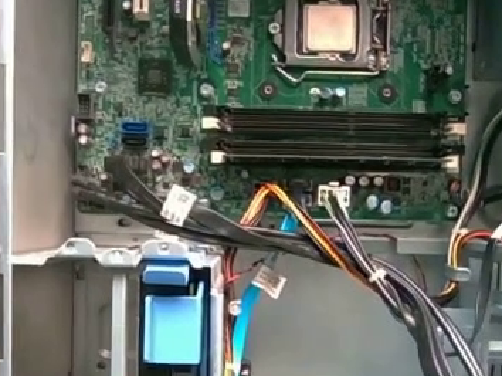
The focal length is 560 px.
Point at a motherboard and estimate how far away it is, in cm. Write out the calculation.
Location: (271, 37)
Endpoints: (79, 49), (466, 60)
Size in the image = √((466 − 79)² + (60 − 49)²) = 387 px
Real size ≈ 24.3 cm
Distance from the camera = focal length × real size ÷ size in the image = 560 × 24.3 ÷ 387 = 35.2 cm
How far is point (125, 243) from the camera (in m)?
0.366
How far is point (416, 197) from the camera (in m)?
0.356
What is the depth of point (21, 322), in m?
0.279
